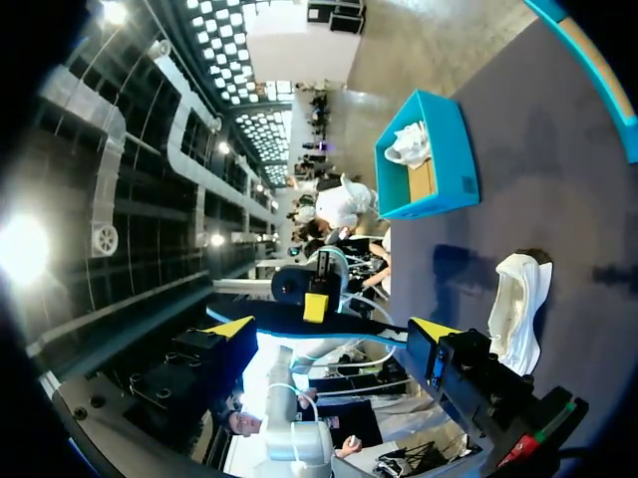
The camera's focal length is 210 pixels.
From where this photo was taken, how far away is the spot at (414, 82)? -> 1.74 m.
camera distance: the spot at (178, 264) less than the spot at (299, 122)? Reply YES or NO. -> YES.
Which is farther from the spot the photo was taken from, the spot at (213, 150) or the spot at (197, 135)? -> The spot at (213, 150).
